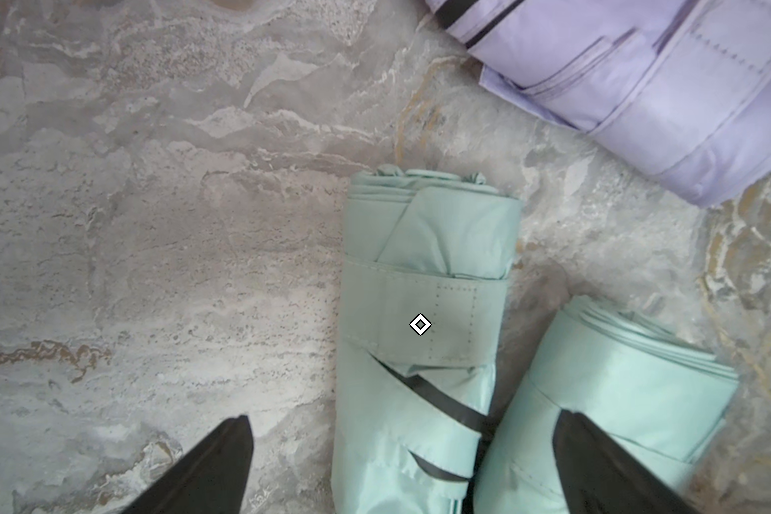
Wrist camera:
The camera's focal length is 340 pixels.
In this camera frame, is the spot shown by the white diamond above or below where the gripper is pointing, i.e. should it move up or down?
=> Up, in the camera frame.
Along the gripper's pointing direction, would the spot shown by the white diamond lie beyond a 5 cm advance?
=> No.
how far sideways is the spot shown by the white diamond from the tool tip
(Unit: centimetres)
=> That's 0.6 cm to the right.
